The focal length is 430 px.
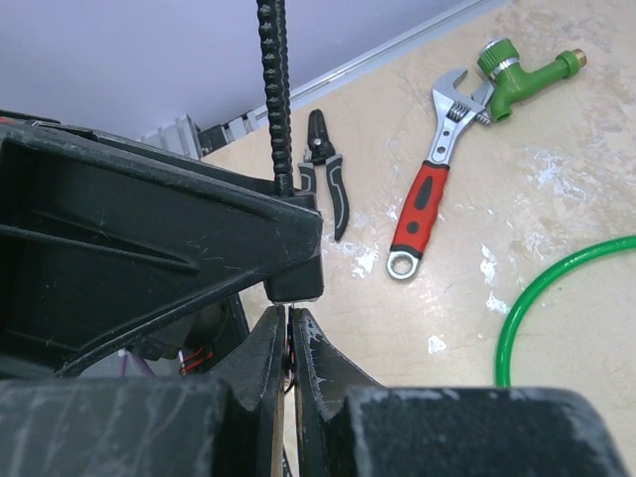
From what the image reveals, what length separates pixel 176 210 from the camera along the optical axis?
11.2 cm

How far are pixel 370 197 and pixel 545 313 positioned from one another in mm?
210

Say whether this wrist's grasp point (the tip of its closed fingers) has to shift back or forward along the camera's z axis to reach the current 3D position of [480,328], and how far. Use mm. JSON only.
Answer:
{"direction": "forward", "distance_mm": 271}

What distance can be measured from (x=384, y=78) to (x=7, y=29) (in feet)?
1.373

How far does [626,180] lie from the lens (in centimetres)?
42.8

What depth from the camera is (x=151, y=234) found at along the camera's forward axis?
0.368ft

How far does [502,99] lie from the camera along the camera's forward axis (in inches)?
18.48

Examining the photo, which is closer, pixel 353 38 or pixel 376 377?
pixel 376 377

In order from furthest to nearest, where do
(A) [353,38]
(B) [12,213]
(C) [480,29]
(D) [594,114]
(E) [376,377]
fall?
(A) [353,38]
(C) [480,29]
(D) [594,114]
(E) [376,377]
(B) [12,213]

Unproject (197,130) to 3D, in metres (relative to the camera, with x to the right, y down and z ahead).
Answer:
(-0.179, -0.159, 0.630)

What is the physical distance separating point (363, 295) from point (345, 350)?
0.196 ft

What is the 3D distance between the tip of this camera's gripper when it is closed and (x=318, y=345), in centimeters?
4.6

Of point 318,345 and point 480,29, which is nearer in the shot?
point 318,345

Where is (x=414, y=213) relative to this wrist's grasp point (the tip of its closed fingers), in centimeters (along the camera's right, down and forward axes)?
(11.0, -5.5, 31.1)

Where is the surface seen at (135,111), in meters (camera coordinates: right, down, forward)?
(-0.247, -0.171, 0.571)

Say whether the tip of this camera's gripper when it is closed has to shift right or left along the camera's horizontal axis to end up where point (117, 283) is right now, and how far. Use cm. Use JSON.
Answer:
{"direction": "left", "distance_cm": 4.5}

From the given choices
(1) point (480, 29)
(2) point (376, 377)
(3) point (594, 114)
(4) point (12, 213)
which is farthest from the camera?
(1) point (480, 29)

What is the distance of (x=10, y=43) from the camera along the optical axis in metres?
0.439

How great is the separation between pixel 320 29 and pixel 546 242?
1.209 feet

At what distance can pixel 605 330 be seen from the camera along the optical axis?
1.281ft

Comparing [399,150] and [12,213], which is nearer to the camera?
[12,213]

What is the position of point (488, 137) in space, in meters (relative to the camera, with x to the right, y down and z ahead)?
(0.185, -0.110, 0.480)

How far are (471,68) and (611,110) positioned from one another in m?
0.151

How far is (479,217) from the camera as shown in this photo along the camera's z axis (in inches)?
17.87

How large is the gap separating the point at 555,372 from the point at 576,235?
0.433 feet

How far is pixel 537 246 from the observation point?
1.408 feet

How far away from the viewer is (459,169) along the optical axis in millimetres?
477
